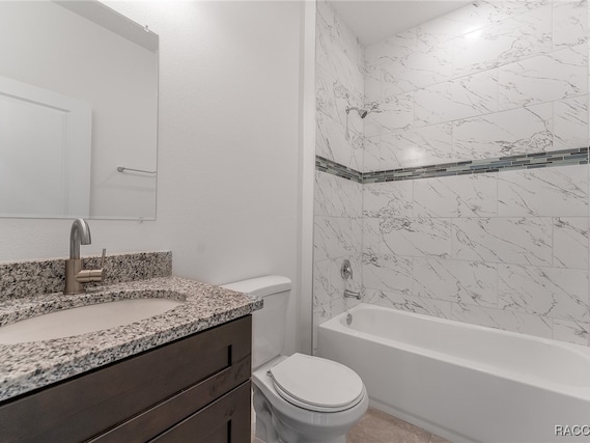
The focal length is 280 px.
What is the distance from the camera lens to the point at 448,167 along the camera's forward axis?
7.17 ft

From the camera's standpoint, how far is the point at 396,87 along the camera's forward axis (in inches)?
96.3

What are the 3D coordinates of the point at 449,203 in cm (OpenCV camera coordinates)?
(121, -14, 217)

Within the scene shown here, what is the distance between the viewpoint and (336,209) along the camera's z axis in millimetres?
2243

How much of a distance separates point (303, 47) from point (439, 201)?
1.57 meters

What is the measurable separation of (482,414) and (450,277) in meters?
0.96

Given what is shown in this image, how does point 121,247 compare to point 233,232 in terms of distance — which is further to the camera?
point 233,232

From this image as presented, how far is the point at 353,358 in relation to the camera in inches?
73.6

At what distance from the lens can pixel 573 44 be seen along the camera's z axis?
176 cm

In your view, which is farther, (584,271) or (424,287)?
(424,287)

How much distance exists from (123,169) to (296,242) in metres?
1.17

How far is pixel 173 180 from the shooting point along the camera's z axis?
1252mm

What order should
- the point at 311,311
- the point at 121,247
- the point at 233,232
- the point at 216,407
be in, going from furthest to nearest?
the point at 311,311 > the point at 233,232 > the point at 121,247 > the point at 216,407

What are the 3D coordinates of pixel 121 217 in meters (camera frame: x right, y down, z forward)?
(-0.66, -0.02, 1.09)

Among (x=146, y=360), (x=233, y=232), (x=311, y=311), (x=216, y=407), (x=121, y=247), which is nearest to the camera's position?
(x=146, y=360)

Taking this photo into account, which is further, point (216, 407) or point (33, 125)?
point (33, 125)

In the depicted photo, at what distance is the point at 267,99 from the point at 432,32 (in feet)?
5.33

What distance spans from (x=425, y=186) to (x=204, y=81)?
1.81 metres

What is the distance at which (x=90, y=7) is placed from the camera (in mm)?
1011

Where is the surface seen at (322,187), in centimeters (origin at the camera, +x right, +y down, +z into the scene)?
(21, -26, 209)

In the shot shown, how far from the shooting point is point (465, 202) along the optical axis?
211cm

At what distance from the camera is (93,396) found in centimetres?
52

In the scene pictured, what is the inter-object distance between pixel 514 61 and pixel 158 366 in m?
2.70
